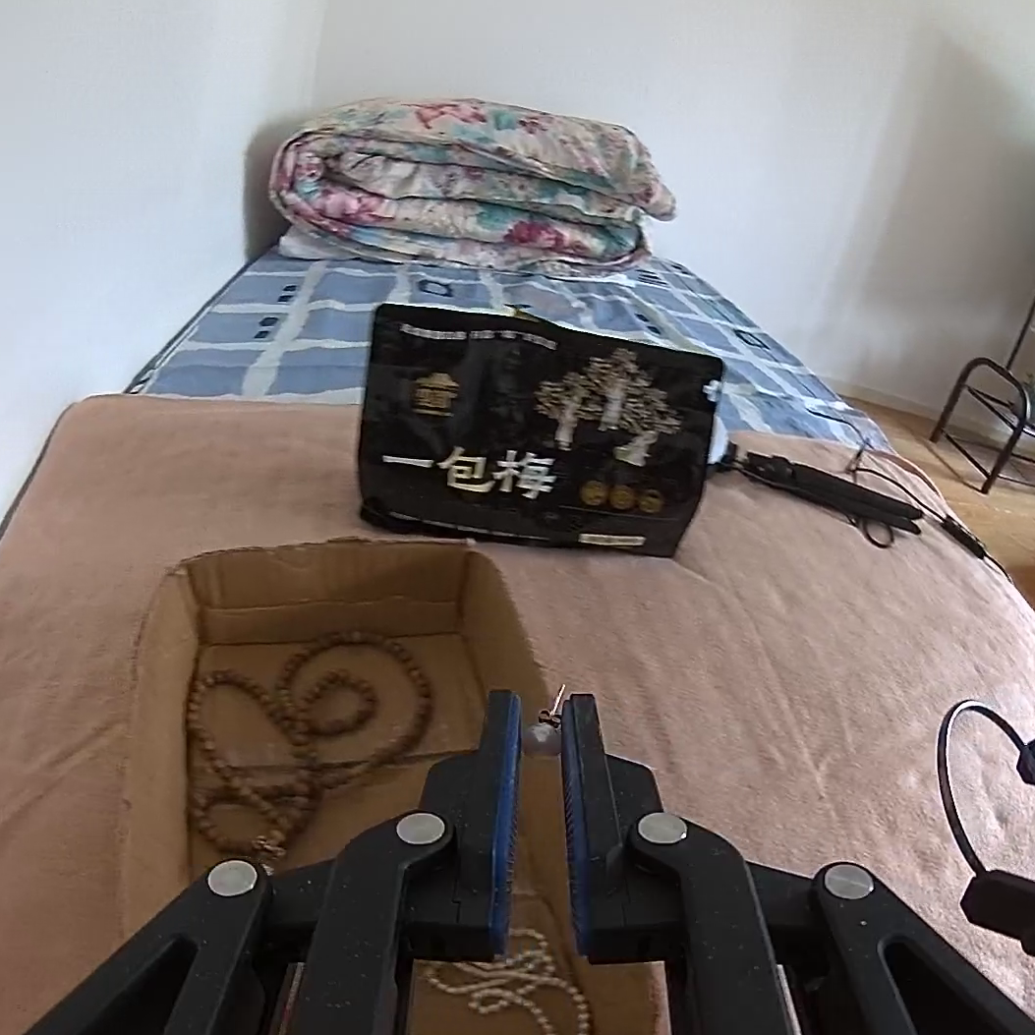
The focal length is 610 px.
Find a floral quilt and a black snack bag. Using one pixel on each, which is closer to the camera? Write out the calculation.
Floral quilt: pixel (448, 182), depth ~ 91.8 cm
Black snack bag: pixel (497, 426), depth ~ 38.2 cm
Depths: 38.2 < 91.8
Closer: black snack bag
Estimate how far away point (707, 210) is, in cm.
146.1
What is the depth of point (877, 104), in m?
1.226
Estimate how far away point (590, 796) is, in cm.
8.8
